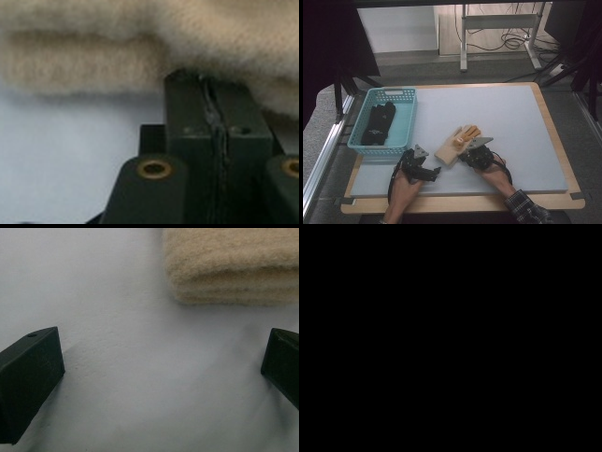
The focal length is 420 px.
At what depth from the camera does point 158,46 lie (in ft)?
0.307

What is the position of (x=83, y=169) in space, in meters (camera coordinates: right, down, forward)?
(-0.018, 0.015, 0.115)

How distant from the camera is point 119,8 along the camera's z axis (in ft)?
0.327

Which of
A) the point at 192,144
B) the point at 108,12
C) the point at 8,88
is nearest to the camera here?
the point at 192,144

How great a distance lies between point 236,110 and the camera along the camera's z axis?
8.0 cm

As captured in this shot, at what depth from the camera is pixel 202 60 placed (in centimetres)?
8.9

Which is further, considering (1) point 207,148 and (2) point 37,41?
(2) point 37,41

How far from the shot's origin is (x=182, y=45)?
87 millimetres

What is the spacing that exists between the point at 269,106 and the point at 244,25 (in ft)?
0.065

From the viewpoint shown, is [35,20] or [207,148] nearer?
[207,148]

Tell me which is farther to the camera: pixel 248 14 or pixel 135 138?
pixel 135 138

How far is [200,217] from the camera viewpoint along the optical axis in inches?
2.99

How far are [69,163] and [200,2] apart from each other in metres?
0.057

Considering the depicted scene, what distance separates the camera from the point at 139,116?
0.120m

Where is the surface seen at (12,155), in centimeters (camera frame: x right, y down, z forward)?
(-3.8, 1.2, 11.8)

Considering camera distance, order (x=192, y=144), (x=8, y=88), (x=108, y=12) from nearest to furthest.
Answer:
1. (x=192, y=144)
2. (x=108, y=12)
3. (x=8, y=88)

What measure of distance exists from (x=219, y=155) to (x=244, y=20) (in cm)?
3.0

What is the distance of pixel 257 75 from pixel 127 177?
3.9cm

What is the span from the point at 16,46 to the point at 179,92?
5.4cm

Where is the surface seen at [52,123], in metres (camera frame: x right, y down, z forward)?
(-0.028, 0.003, 0.122)

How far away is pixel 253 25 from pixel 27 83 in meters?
0.066

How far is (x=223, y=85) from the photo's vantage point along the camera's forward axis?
0.089 m

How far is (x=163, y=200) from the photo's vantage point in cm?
6.2
